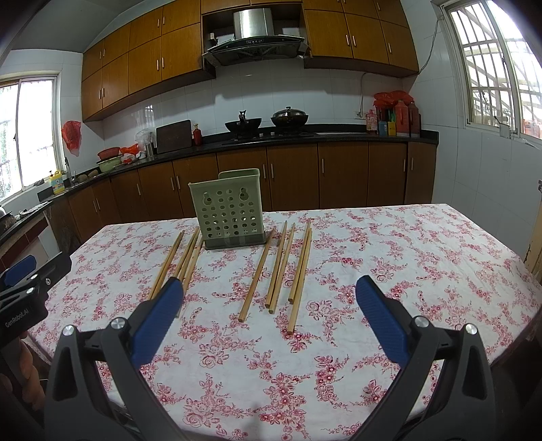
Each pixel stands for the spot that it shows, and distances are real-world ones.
Q: What is the distance between pixel (x=168, y=176) and pixel (x=237, y=354), measured point to point?
A: ~165.5 centimetres.
Q: Please verify whether the lens is less than 80 centimetres from pixel (x=168, y=176). (Y/N)
A: N.
Q: Can you tell me which is farther away, pixel (x=329, y=334) or pixel (x=301, y=116)?
A: Pixel (x=301, y=116).
Q: Tell me which of pixel (x=397, y=270) and pixel (x=237, y=354) is more distant from the lens.
A: Pixel (x=397, y=270).
Q: How far does pixel (x=442, y=260) lie from the point of view of this shot?
A: ~29.4 centimetres.
Q: How far does pixel (x=307, y=398) lie from the point of view of this shot?
A: ~14.8 centimetres.
